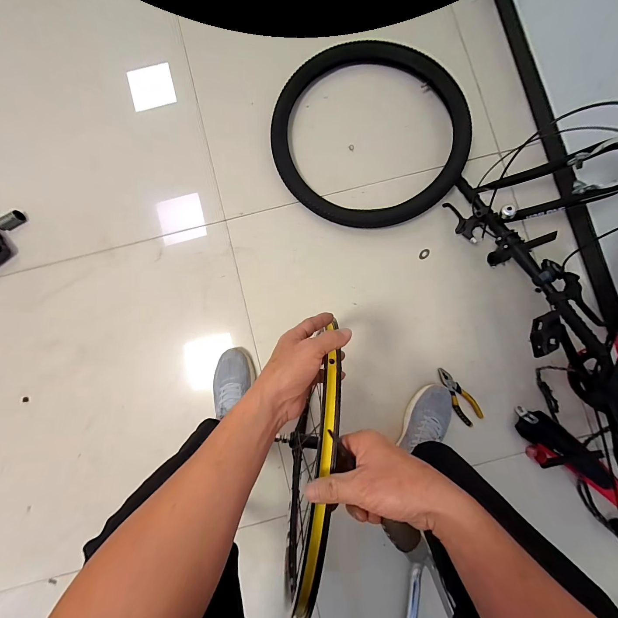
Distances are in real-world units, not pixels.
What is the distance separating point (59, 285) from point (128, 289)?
183 millimetres

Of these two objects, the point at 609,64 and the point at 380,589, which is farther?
the point at 380,589

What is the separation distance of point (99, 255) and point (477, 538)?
0.95 metres

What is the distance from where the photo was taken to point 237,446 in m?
0.28

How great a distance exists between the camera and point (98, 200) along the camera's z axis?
78.5cm

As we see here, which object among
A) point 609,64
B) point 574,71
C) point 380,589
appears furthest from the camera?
point 380,589

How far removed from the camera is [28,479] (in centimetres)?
76.3

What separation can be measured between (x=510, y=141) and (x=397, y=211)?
350 mm

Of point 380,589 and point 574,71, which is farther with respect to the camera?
point 380,589

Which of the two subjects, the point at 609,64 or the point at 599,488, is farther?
the point at 599,488

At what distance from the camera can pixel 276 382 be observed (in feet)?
1.02

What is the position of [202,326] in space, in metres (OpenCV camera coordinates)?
(-0.296, 0.048, 0.819)

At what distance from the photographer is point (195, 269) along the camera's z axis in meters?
0.81

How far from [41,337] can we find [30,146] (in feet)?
1.71

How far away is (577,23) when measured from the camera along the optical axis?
67.0 centimetres

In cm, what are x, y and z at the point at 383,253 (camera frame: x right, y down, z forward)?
(20.3, -15.1, 80.2)

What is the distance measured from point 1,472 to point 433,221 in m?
1.31

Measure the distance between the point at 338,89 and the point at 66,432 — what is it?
1.19m

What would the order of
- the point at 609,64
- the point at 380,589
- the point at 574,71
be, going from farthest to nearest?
the point at 380,589
the point at 574,71
the point at 609,64

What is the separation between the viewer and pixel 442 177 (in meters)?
0.76

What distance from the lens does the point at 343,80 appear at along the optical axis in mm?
810

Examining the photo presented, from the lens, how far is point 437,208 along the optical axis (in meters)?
0.79

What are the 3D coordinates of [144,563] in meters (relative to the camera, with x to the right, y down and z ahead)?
(-0.122, 0.188, 0.218)
